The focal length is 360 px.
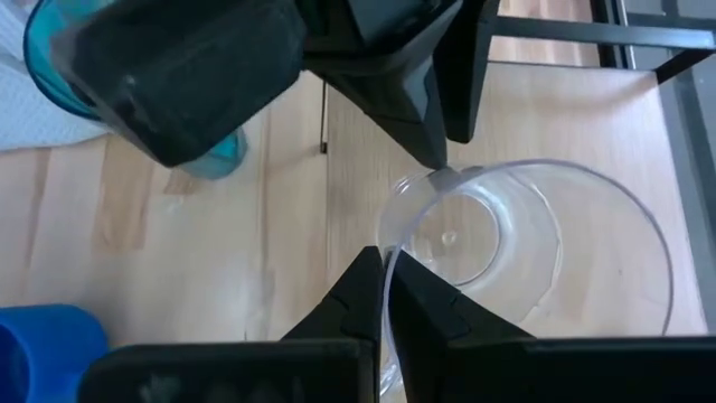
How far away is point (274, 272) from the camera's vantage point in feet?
1.027

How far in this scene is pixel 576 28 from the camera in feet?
0.576

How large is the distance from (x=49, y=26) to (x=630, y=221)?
31.3 cm

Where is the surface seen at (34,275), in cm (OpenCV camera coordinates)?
(-26.2, 6.0, 29.4)

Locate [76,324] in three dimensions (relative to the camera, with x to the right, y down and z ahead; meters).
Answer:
(-0.200, 0.087, 0.259)

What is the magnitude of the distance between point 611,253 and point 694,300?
0.049 metres

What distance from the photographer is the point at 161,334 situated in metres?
0.294

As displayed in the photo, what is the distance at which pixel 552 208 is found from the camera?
184 millimetres

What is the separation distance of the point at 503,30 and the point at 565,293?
0.133 m

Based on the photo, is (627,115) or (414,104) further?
(627,115)

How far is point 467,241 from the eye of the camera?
0.171 metres

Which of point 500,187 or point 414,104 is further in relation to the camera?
point 500,187

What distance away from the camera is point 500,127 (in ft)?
0.655

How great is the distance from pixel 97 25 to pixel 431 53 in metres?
0.079

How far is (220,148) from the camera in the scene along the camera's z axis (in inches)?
11.01

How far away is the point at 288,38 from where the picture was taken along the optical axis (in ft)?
0.198

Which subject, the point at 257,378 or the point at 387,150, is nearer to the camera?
the point at 257,378

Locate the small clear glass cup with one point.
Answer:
(527, 247)
